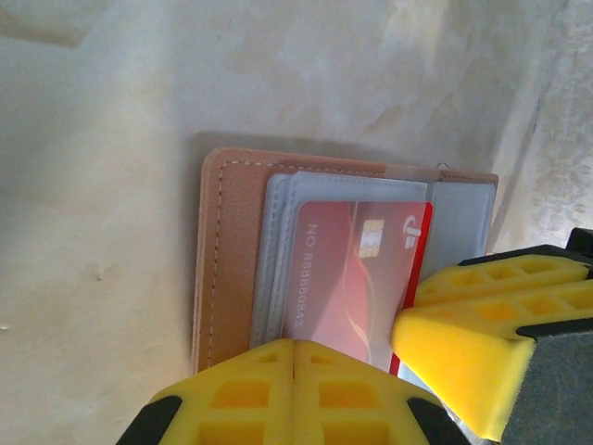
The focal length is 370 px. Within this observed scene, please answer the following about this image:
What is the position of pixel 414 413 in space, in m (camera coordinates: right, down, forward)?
(0.020, 0.031, 0.059)

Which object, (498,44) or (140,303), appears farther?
(498,44)

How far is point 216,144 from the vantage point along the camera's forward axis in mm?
80

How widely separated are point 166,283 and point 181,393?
2.3 centimetres

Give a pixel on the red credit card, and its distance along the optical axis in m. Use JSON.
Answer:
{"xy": [357, 278], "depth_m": 0.104}

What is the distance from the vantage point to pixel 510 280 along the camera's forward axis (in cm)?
12.2

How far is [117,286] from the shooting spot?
7.1 centimetres

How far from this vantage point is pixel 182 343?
8.3 centimetres

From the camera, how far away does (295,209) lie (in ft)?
0.279

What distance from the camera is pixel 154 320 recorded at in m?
0.078

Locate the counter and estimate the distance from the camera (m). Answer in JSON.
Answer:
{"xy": [93, 185], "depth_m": 0.065}

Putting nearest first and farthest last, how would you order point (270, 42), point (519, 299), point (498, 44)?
point (270, 42)
point (519, 299)
point (498, 44)

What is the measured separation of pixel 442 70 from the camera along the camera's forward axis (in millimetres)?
138

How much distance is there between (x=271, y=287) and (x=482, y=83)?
0.141 metres

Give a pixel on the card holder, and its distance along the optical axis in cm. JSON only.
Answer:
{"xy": [232, 250], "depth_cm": 8.0}

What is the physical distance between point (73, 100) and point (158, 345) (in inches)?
2.02

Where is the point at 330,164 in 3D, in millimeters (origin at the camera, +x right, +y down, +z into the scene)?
(11, -17, 99)

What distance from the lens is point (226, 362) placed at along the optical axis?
77 mm

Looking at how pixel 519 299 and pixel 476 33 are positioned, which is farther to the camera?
pixel 476 33

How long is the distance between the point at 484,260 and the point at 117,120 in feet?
0.445
